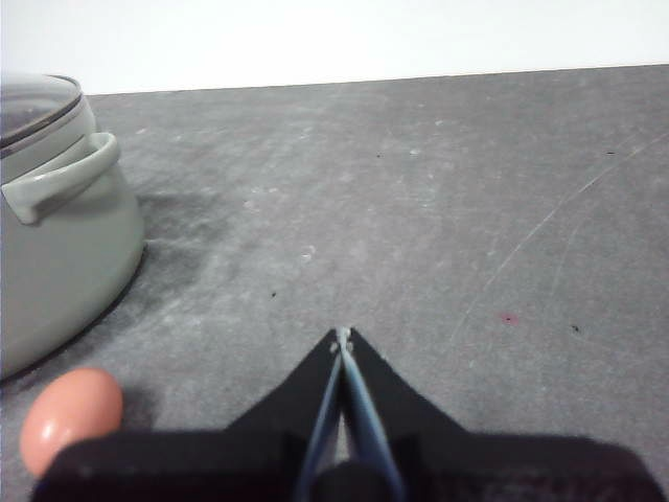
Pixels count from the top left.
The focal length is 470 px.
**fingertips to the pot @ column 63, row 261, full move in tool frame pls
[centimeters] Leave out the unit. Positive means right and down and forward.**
-16.6, 3.6, 14.5

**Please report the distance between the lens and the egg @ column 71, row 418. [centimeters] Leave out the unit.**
22.4

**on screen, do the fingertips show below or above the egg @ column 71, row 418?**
above

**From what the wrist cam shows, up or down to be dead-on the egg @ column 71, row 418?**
down

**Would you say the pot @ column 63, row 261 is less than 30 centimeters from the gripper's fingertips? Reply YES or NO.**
YES

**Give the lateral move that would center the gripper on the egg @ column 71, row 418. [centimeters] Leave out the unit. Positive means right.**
-12.8

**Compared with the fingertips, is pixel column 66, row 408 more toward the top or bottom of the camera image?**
bottom

